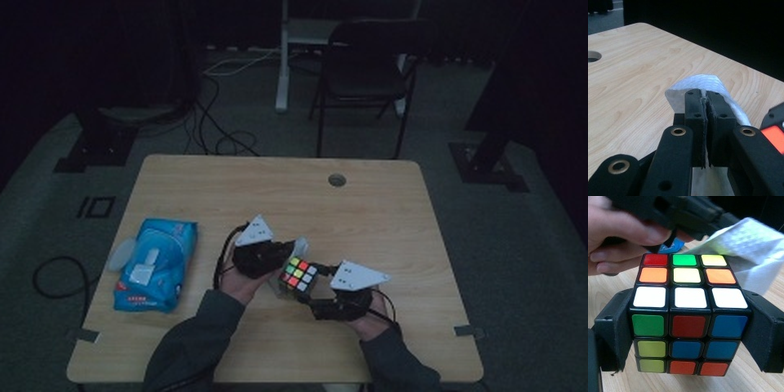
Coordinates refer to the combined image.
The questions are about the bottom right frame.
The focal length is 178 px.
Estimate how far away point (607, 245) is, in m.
0.153
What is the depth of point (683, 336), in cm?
7.8
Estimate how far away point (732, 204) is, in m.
1.351
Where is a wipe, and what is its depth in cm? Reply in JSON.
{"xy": [747, 248], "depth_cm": 10.8}
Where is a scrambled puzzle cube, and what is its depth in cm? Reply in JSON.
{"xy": [687, 314], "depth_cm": 7.1}
